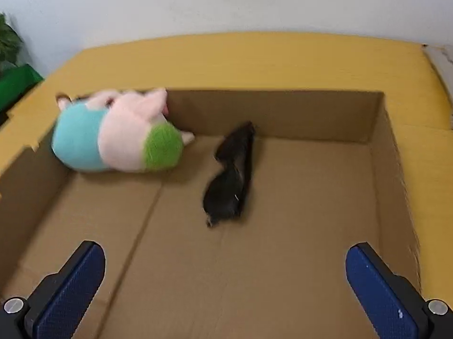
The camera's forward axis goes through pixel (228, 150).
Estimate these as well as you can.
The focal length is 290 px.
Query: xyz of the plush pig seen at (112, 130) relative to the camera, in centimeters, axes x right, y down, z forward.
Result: (-13.2, -3.4, 32.1)
